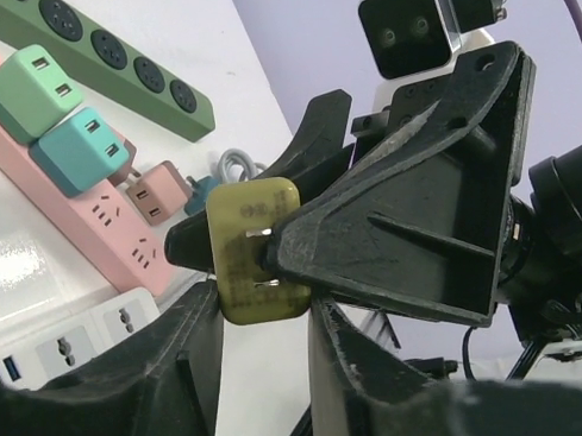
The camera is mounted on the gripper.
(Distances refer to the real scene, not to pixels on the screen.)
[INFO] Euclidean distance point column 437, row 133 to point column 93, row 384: 5 inches
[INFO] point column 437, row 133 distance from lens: 6 inches
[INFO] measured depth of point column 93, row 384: 3 inches
